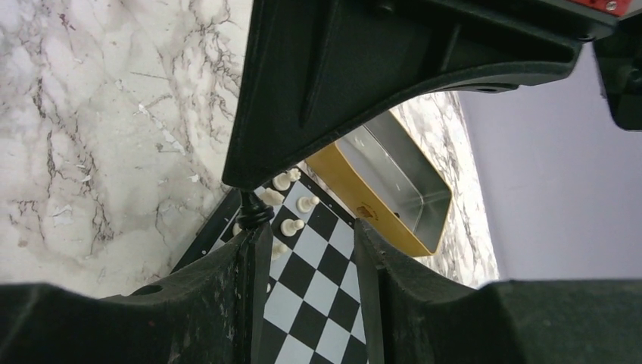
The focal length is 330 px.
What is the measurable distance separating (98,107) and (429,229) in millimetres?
380

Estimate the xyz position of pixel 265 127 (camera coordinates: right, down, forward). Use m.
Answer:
(-0.020, -0.020, 0.116)

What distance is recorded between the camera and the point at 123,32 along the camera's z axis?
10.95 inches

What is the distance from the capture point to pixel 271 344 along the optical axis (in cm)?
26.7

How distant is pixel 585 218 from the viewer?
0.507 meters

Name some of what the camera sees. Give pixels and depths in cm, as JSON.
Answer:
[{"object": "open gold tin", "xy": [394, 197], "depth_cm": 44.5}, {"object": "board", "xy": [318, 304], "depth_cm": 30.6}]

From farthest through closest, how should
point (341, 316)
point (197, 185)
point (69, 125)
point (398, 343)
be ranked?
point (341, 316)
point (197, 185)
point (69, 125)
point (398, 343)

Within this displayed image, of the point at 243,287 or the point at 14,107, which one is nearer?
the point at 243,287

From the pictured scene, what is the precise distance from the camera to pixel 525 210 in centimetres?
57.4

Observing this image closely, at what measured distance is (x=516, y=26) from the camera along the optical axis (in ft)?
0.306

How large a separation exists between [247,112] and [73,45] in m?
0.232

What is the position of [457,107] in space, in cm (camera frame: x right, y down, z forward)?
(27.3, -15.5, 66.2)

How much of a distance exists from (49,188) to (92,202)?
1.03 inches

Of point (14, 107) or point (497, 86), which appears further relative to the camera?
point (14, 107)

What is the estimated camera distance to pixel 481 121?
650 mm

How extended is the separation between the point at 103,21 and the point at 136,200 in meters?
0.155

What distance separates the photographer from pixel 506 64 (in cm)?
9.9

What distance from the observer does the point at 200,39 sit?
1.066 feet
